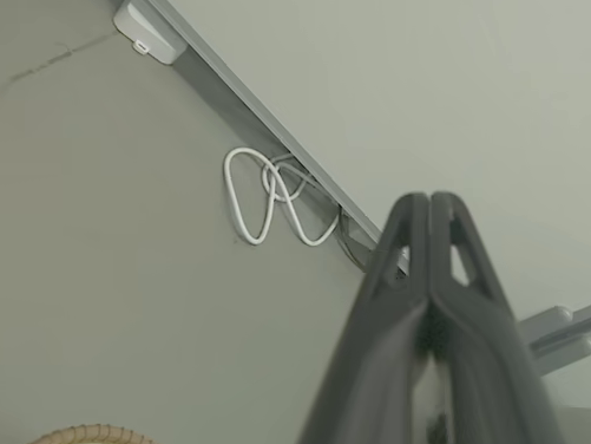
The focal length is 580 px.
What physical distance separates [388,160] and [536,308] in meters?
0.35

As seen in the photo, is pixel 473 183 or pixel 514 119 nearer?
pixel 514 119

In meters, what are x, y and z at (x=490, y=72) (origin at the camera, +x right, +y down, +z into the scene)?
(0.240, -0.186, 0.681)

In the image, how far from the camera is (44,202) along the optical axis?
636 millimetres

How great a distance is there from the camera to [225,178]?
2.702ft

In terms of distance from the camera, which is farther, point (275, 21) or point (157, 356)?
point (275, 21)

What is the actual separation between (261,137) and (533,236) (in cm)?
43.9

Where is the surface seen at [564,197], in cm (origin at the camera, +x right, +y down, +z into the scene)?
(37.0, -3.0, 74.7)

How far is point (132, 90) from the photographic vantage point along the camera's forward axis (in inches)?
30.66

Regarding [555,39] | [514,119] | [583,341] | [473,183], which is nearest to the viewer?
[555,39]

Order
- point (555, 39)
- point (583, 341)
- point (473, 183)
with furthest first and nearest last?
point (583, 341) > point (473, 183) > point (555, 39)

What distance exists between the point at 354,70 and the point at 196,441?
45.9 cm

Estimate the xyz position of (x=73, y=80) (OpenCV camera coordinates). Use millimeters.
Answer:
(-246, -163, 723)

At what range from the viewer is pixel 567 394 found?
97.1 cm

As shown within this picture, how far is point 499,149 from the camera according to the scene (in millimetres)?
739

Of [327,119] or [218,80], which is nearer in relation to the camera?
[327,119]

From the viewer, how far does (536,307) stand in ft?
2.89

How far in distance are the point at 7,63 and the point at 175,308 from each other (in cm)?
31.0

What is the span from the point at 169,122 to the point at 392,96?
0.29 meters

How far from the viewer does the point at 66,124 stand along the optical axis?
2.269 ft

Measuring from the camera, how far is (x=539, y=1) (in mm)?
610

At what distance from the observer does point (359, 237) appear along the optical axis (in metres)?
0.97

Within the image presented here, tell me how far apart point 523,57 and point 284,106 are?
329 mm
